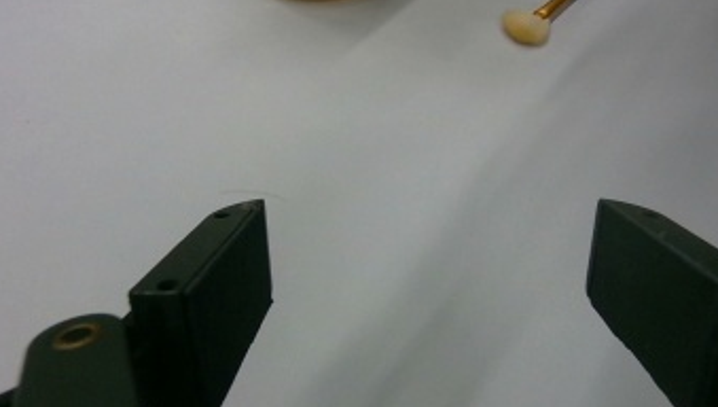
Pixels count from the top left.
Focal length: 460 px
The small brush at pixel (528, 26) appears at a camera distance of 0.255 metres.
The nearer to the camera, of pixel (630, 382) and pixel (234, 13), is pixel (630, 382).
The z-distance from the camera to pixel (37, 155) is 0.236 metres.
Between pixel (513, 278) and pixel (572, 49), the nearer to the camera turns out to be pixel (513, 278).
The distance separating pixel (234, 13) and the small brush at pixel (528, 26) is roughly 0.181 metres.
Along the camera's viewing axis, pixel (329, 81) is 0.252 metres out.
